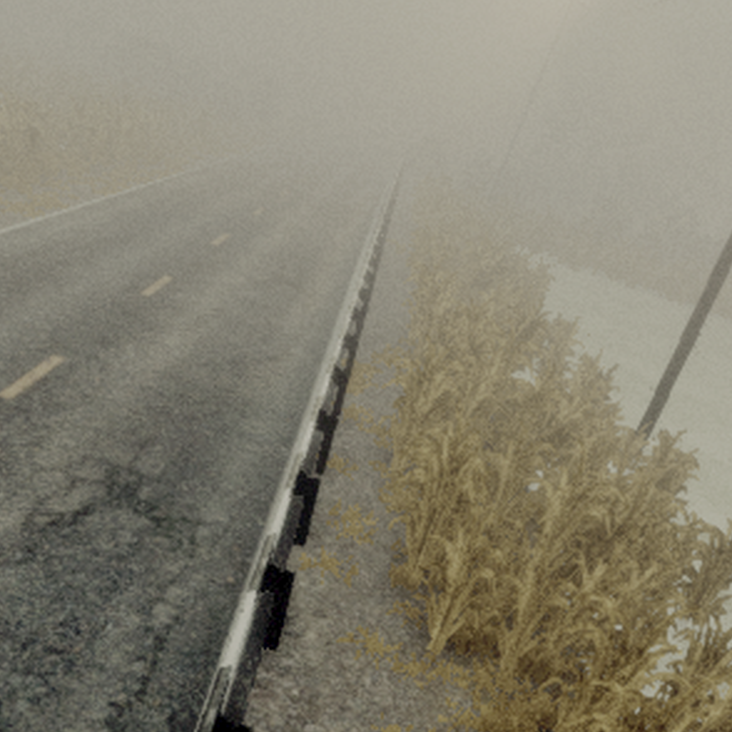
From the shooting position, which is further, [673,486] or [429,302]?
[429,302]

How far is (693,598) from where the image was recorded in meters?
10.1

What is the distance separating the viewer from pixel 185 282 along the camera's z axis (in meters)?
17.4

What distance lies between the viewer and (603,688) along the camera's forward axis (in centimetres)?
617

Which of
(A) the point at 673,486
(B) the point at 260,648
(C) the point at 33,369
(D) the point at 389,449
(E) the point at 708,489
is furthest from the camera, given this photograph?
(E) the point at 708,489

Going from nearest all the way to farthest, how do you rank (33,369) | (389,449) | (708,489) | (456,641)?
(456,641)
(33,369)
(389,449)
(708,489)

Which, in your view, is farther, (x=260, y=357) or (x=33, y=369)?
(x=260, y=357)

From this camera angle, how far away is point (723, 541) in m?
9.84

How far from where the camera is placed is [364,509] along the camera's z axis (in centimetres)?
1037

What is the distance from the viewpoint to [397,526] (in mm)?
10128

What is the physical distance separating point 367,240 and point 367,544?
2062cm

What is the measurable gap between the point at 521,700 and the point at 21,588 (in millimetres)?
4727

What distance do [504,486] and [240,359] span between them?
18.2ft

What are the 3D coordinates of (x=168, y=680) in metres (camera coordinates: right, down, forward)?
(-1.63, 2.58, 6.20)

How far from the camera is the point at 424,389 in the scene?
11.1 m

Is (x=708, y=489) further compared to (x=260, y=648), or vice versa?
(x=708, y=489)

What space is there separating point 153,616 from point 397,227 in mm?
29353

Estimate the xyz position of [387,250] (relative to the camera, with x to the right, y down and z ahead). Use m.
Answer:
(0.78, -3.75, 29.29)
